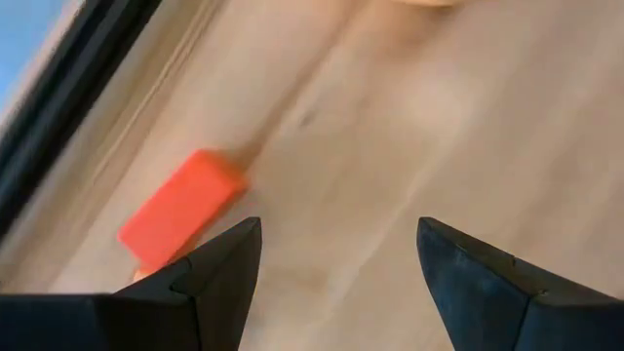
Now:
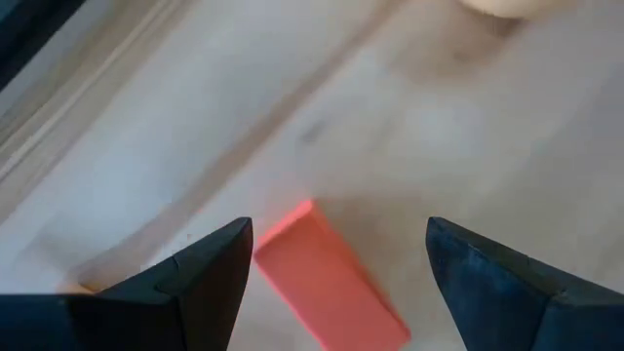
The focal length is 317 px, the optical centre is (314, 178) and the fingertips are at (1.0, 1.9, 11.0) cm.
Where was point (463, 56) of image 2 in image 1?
[409, 43]
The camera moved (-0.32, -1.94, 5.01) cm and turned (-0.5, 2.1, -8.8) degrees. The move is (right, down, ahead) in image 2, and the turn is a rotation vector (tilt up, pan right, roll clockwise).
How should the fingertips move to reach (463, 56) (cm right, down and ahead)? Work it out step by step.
Same point in image 1: (409, 43)
Lens distortion: small
Corrected for the turn = (409, 43) rotated by (0.5, -2.1, 8.8) degrees = (416, 56)
Parallax in x = 416 - 463 = -47 px
Pixels from centre = 416 - 314 = 102 px
Depth = (focal length * move right - pixels from centre * move ahead) / parallax = (317 * (-0.32) - 102 * 5.01) / (-47) = (-101.44 - 511.02) / (-47) = -612.46 / (-47) = 13.0 cm
Right of the camera = (x - centre x) * depth / focal length = (463 - 314) * 13.0 / 317 = 6.1 cm
Down from the camera = (y - centre y) * depth / focal length = (56 - 178) * 13.0 / 317 = -5.0 cm
From the fingertips = (right, down, depth) - fingertips = (6.1, -5.0, 13.0) - (1.0, 1.9, 11.0) = (5.1, -6.9, 2.0) cm
If I closed now, would that point be between the fingertips? no
